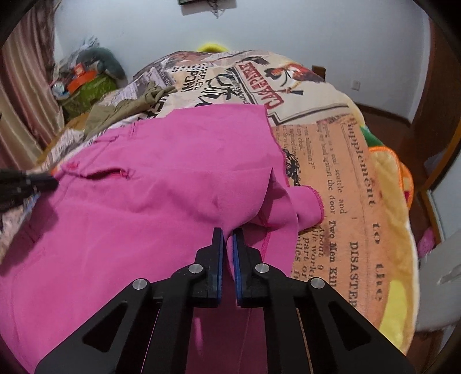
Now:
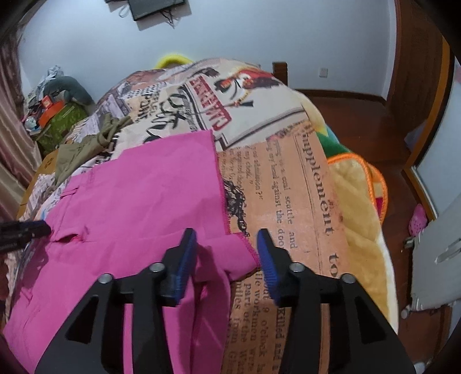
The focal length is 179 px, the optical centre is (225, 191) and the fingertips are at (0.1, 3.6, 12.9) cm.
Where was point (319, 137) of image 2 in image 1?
[361, 130]
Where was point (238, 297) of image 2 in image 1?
[298, 250]
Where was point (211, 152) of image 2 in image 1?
[266, 123]
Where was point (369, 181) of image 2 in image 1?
[400, 174]
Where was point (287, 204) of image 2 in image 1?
[336, 176]
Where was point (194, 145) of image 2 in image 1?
[249, 114]
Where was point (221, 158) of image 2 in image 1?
[274, 131]
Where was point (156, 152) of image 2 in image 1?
[209, 114]
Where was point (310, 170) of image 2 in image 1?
[355, 153]
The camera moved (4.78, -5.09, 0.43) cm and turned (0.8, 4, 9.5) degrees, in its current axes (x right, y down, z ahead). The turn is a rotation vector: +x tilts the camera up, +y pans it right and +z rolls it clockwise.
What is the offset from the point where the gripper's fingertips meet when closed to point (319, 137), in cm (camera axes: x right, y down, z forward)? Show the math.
Same point in image 1: (361, 130)
Lens distortion: too large to triangulate
Depth ≈ 21.9 cm
Right of the camera ≈ 13.3 cm
Down from the camera ≈ -7.5 cm
Offset = (right, down, depth) - fingertips = (13.3, -7.5, 21.9) - (0.1, 3.6, 12.9) = (13.2, -11.1, 9.0) cm
Would the fingertips close on that exact spot? no
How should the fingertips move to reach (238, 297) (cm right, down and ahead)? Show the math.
Same point in image 1: (298, 250)
Lens distortion: too large to triangulate
Depth ≈ 13.7 cm
Right of the camera ≈ 1.2 cm
Down from the camera ≈ 9.5 cm
Offset = (right, down, depth) - fingertips = (1.2, 9.5, 13.7) - (0.1, 3.6, 12.9) = (1.1, 5.9, 0.8) cm
Would the fingertips close on that exact spot? no
